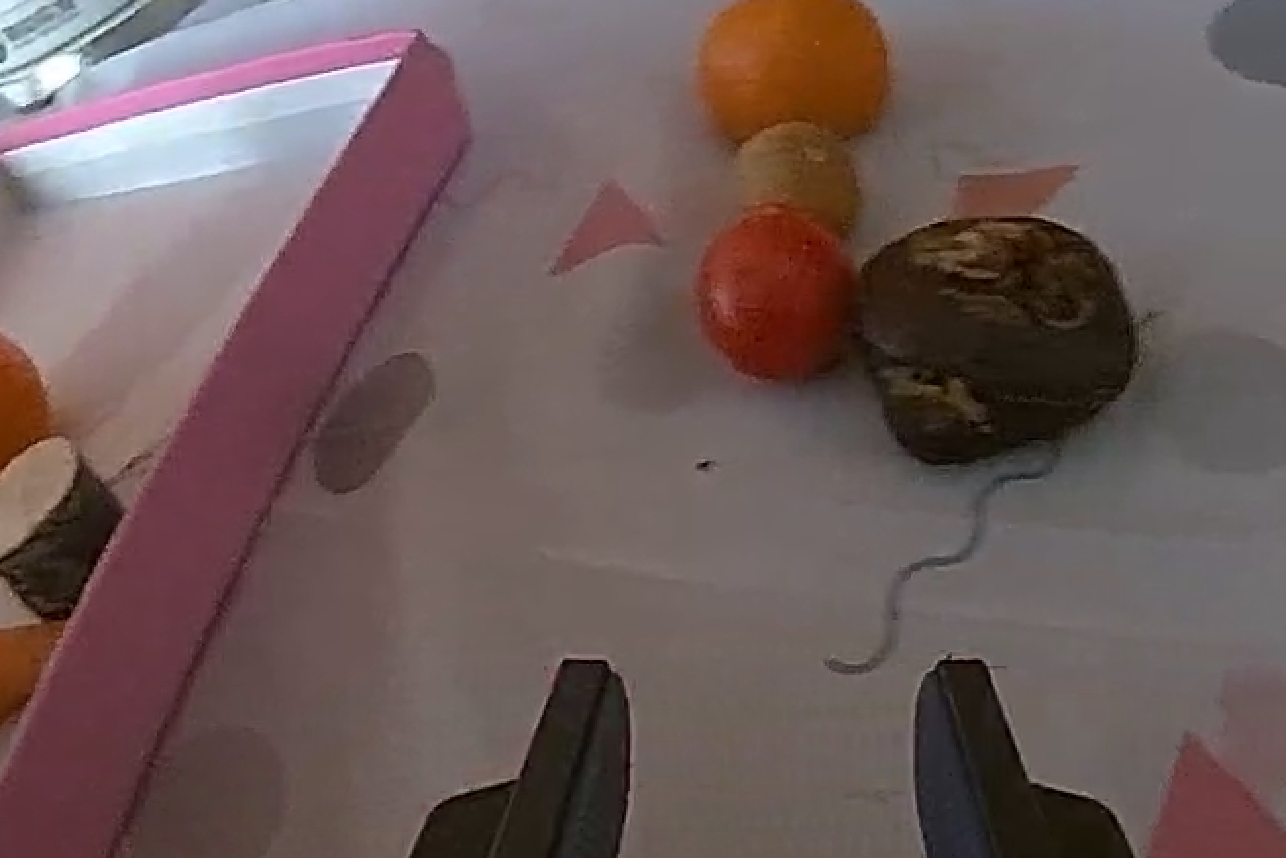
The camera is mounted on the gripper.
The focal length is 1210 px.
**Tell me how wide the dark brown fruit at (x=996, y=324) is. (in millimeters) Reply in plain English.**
About 43 mm across.

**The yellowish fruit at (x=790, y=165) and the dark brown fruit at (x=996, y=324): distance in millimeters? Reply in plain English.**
Straight line: 59 mm.

